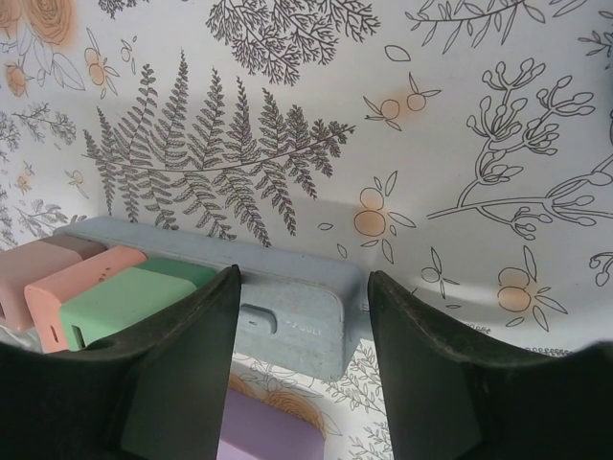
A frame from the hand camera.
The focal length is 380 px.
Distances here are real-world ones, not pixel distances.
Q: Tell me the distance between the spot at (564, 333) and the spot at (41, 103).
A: About 28.1 cm.
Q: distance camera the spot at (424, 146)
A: About 13.0 cm.
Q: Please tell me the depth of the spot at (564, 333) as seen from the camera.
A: About 13.0 cm.
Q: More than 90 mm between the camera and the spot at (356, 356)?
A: Yes.
